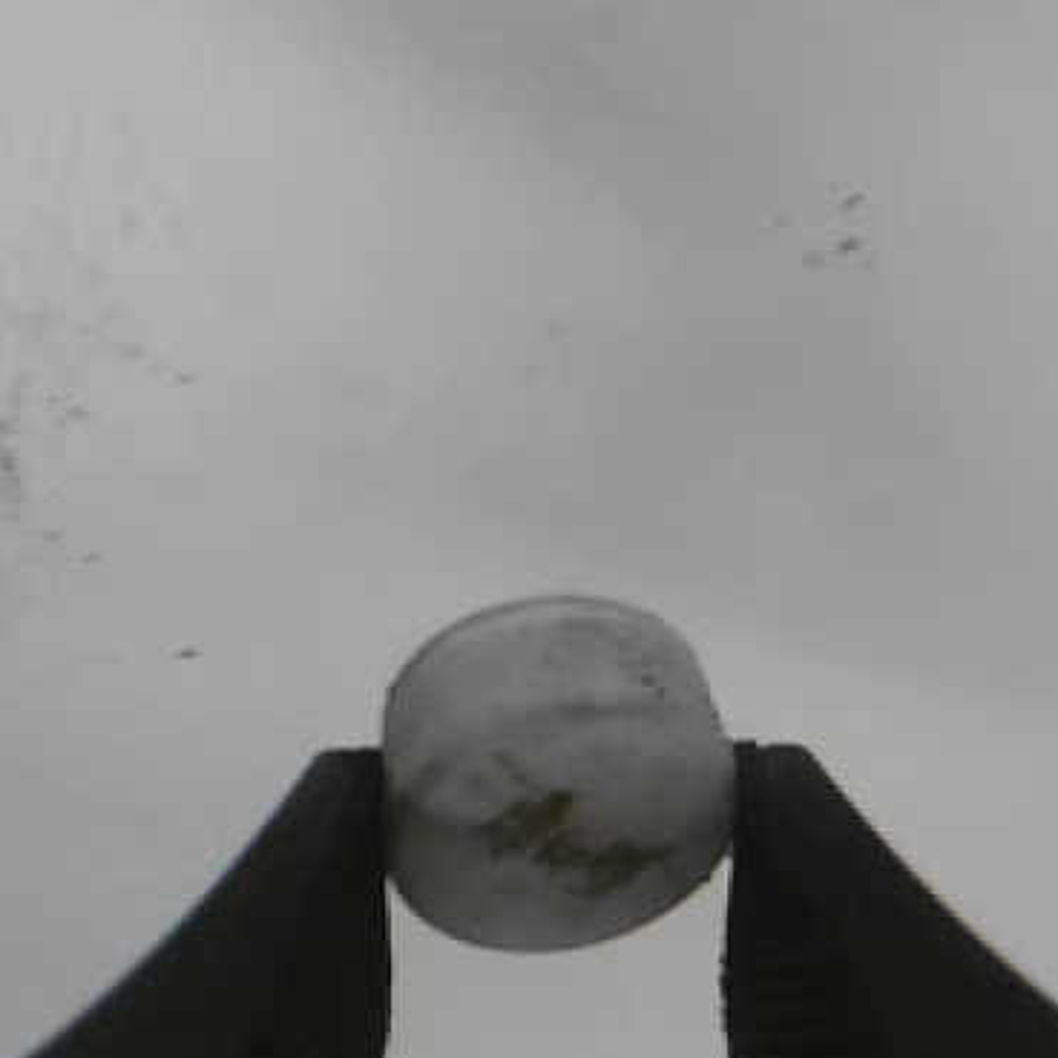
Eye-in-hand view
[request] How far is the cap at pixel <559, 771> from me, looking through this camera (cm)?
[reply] approx. 11.2 cm
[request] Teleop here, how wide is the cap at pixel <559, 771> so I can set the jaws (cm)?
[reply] approx. 2.8 cm
